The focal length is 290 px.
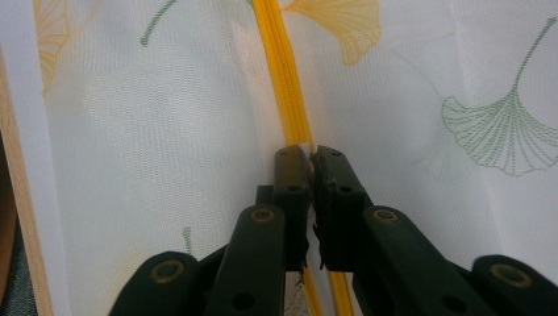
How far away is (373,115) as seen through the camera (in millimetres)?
124

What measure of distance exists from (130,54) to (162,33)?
1.5 centimetres

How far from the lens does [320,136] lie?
109 mm

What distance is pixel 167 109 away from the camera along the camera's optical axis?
11.9 cm

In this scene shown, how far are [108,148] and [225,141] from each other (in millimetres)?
50

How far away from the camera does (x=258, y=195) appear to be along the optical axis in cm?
8.4

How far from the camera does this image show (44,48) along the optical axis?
113 millimetres

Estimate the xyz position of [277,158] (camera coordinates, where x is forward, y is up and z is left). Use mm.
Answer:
(94, 0, 0)

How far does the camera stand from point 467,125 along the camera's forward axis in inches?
4.93

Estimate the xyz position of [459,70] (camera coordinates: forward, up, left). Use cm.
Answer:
(12.7, 3.9, -8.1)

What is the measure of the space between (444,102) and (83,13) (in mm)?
156

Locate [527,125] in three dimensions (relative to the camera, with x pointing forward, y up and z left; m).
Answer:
(0.128, 0.014, -0.112)

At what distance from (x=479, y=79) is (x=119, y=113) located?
0.514ft

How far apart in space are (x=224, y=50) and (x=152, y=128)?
0.045 metres

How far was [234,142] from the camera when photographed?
0.346ft

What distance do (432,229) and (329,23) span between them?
0.096 meters

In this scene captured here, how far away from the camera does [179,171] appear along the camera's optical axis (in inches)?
4.65

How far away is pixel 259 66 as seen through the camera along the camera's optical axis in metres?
0.107
